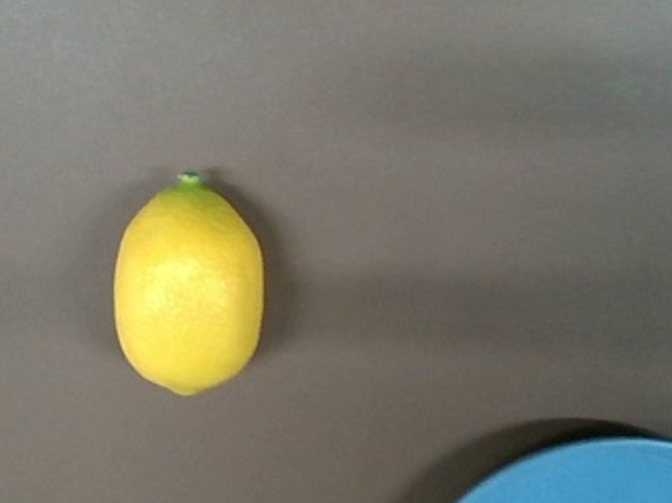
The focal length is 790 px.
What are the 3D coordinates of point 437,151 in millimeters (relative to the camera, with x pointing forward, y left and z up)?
(349, -43, 43)

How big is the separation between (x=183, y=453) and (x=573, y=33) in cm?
26.0

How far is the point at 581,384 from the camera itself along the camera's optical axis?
0.379 m

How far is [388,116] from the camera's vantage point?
1.131ft

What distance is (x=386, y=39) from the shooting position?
1.105 ft

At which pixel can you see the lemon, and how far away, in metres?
(189,291), 0.298 metres

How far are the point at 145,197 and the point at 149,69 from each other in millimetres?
56

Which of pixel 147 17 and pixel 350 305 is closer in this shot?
pixel 147 17

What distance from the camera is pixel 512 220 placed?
0.358m

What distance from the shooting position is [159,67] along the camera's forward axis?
1.098 ft

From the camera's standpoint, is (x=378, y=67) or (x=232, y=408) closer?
(x=378, y=67)

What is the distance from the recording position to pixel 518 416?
0.382m

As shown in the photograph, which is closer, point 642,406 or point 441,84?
point 441,84

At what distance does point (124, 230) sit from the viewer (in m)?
0.351

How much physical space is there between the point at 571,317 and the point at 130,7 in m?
0.239

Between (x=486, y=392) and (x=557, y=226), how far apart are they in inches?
3.32

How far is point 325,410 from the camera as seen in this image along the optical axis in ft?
1.237

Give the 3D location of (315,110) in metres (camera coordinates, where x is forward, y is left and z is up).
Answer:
(0.343, 0.009, 0.061)
